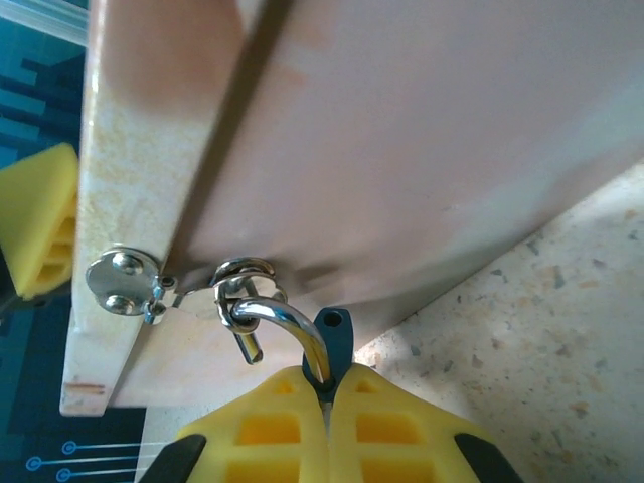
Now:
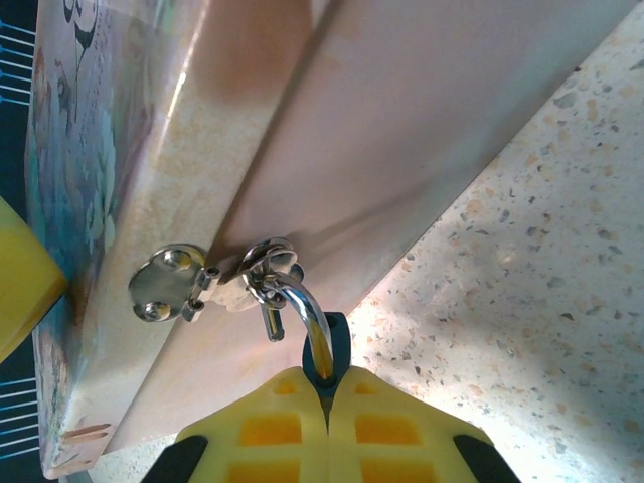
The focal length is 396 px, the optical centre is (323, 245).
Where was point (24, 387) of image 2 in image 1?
[98, 454]
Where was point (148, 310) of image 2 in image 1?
moved
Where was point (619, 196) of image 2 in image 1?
out of view
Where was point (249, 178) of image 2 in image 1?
moved
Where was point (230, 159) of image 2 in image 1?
moved
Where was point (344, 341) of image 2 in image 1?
on the gripper
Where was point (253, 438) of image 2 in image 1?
on the gripper
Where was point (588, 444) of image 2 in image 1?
out of view
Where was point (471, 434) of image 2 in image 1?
on the gripper
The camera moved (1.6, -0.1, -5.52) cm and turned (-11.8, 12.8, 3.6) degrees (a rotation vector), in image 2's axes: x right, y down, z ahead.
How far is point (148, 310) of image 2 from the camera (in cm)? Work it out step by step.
In image 1: it moved, so can't triangulate
Estimated depth ≈ 7.8 cm
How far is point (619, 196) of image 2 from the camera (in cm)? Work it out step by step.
In image 1: out of view, so can't triangulate
Estimated depth ≈ 8.5 cm
